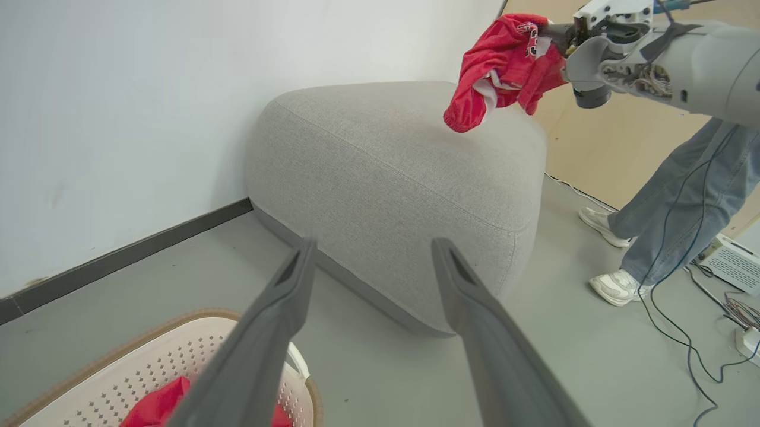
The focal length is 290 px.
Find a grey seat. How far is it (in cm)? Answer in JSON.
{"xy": [403, 178], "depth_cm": 44.9}
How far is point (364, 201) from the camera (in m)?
0.472
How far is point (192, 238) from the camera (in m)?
0.633
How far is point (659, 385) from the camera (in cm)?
71.3
